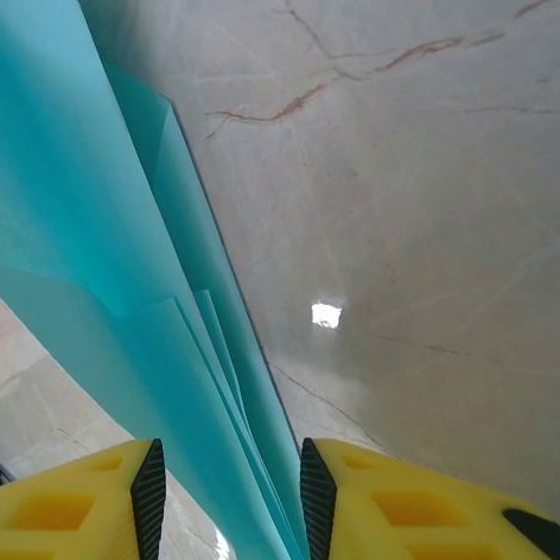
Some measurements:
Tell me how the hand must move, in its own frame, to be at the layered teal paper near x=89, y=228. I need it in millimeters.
Go 43 mm left, 25 mm up and 69 mm forward.
